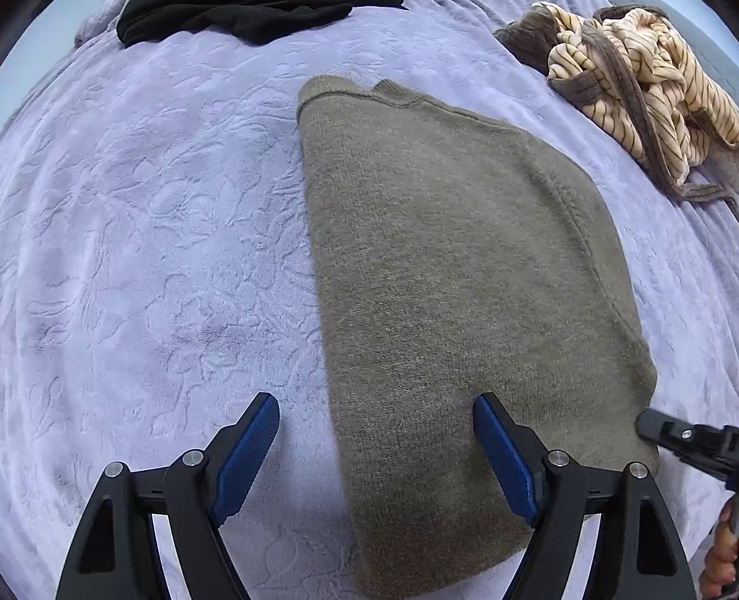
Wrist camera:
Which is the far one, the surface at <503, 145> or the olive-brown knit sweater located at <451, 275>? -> surface at <503, 145>
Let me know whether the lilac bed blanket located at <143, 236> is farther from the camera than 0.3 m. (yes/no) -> No.
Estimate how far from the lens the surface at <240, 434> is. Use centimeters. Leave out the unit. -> 8.2
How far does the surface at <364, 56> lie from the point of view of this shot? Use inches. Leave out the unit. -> 9.1
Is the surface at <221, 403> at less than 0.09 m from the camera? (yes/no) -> No.
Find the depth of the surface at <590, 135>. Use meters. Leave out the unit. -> 0.271
